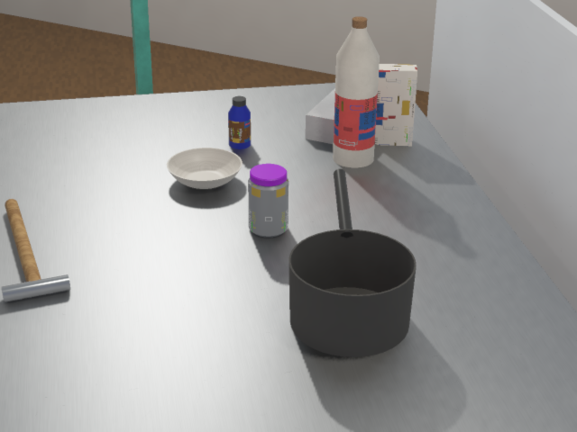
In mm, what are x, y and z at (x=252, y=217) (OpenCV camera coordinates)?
(-66, 2, 1862)

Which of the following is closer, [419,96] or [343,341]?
[343,341]

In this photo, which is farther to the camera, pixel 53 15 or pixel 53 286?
pixel 53 15

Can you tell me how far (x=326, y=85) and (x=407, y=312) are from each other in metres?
1.080

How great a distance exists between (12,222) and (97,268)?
0.710 ft

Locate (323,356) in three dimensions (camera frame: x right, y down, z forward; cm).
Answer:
(5.4, 21.8, 155.7)

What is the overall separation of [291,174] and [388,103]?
27.2cm

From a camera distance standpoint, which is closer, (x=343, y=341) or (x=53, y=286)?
(x=343, y=341)

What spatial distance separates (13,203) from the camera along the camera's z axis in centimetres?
192.5

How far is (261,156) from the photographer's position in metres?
2.177

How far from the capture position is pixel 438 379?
1.511m

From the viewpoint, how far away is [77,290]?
171.2 centimetres

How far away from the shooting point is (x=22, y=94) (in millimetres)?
4586

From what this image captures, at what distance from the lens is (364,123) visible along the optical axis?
2.087 m

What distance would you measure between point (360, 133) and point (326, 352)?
26.03 inches

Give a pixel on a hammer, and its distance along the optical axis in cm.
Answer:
[28,264], 173.6 cm

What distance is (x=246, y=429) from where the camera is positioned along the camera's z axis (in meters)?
1.409

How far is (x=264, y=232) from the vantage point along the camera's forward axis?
1.864 metres

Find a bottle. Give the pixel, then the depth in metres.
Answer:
(355, 98), 2.056 metres
